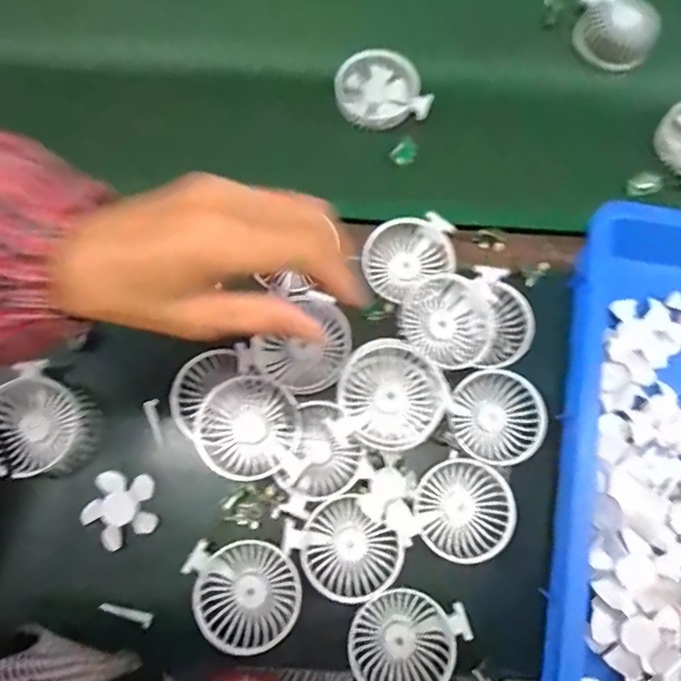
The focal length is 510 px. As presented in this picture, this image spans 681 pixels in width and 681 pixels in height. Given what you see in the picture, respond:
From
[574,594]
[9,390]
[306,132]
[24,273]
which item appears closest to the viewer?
[24,273]

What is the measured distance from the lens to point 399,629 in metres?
0.46

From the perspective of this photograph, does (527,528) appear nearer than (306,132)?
Yes

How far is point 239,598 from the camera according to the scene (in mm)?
452

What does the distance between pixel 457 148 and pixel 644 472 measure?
1.525 feet

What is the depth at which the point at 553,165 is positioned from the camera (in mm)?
754

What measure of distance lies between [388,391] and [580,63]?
51.9cm

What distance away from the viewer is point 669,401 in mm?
494

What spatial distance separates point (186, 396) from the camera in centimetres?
49.6

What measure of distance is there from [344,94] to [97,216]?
0.45 m

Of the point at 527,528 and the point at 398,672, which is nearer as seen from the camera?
the point at 398,672

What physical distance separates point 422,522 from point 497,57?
545mm

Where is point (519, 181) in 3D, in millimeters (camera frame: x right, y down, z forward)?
(266, -236, 759)

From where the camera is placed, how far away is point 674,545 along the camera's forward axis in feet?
1.50

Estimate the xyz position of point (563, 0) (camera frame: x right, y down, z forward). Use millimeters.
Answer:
(259, -395, 595)

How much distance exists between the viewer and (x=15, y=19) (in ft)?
2.60

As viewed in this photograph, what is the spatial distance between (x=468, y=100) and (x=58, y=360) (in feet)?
1.86

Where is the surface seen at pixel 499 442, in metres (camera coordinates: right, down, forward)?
(0.156, 0.100, 0.501)

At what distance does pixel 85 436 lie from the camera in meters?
0.50

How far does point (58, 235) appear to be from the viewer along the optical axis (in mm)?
209

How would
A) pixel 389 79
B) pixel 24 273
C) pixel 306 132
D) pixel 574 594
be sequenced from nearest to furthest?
1. pixel 24 273
2. pixel 574 594
3. pixel 389 79
4. pixel 306 132

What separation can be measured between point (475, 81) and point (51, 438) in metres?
0.62

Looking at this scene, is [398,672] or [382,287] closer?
[398,672]
